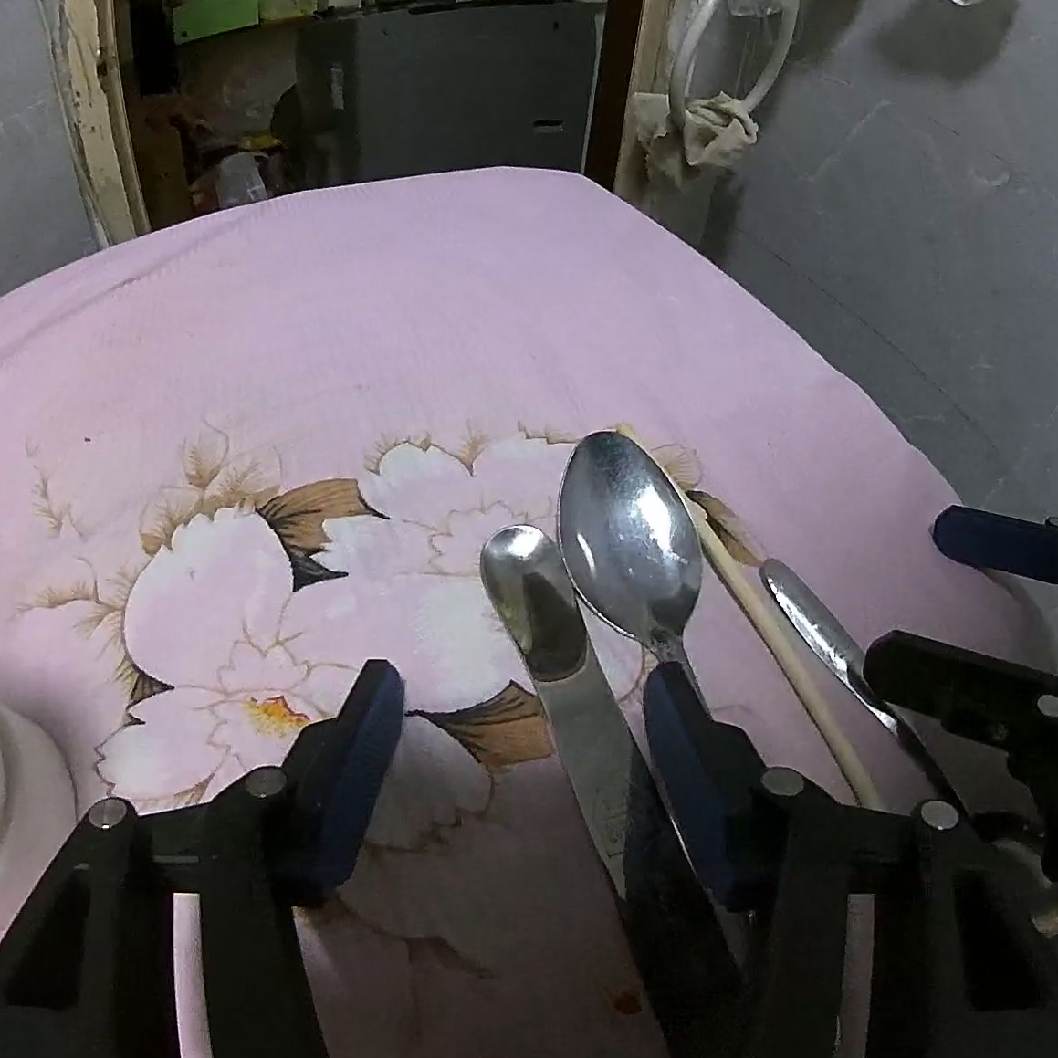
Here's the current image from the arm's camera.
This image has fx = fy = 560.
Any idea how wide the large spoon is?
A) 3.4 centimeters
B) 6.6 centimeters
A

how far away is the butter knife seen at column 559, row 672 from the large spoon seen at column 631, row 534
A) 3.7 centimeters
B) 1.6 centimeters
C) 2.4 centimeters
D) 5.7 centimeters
A

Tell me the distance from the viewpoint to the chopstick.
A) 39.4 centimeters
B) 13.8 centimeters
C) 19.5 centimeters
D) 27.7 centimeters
B

